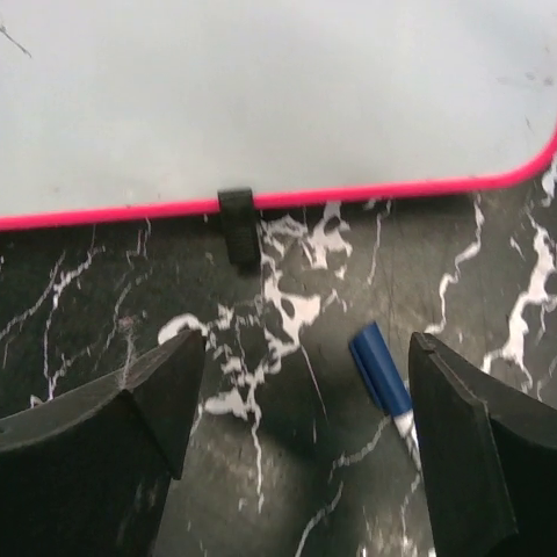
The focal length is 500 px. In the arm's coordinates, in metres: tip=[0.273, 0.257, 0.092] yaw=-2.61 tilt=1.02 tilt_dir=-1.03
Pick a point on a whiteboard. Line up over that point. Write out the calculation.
Whiteboard: pixel (43, 109)
Spot straight below the gripper: (312, 348)
Offset right in the image ≈ -0.088 m
Offset up in the image ≈ 0.079 m
Image right, in the arm's axes = (cos(yaw), sin(yaw)) = (cos(-2.61), sin(-2.61)) = (-0.862, -0.507)
Image up, in the arm's axes = (-sin(yaw), cos(yaw)) = (0.507, -0.862)
Move = offset right × image right + offset up × image up = -0.088 × (-0.862, -0.507) + 0.079 × (0.507, -0.862) = (0.116, -0.023) m
New position = tip + move = (0.273, 0.257) + (0.116, -0.023) = (0.389, 0.234) m
Distance to move = √(0.116² + (-0.023)²) = 0.118 m
Lined up before moving (within 0.02 m)? 0.118 ≥ 0.02, so no
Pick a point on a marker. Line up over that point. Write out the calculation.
Marker: pixel (367, 347)
Spot straight below the gripper: (312, 348)
Offset right in the image ≈ 0.025 m
Offset up in the image ≈ 0.001 m
Image right, in the arm's axes = (cos(yaw), sin(yaw)) = (cos(-2.61), sin(-2.61)) = (-0.862, -0.507)
Image up, in the arm's axes = (-sin(yaw), cos(yaw)) = (0.507, -0.862)
Move = offset right × image right + offset up × image up = 0.025 × (-0.862, -0.507) + 0.001 × (0.507, -0.862) = (-0.021, -0.014) m
New position = tip + move = (0.273, 0.257) + (-0.021, -0.014) = (0.252, 0.243) m
Distance to move = √((-0.021)² + (-0.014)²) = 0.025 m
Lined up before moving (within 0.02 m)? 0.025 ≥ 0.02, so no
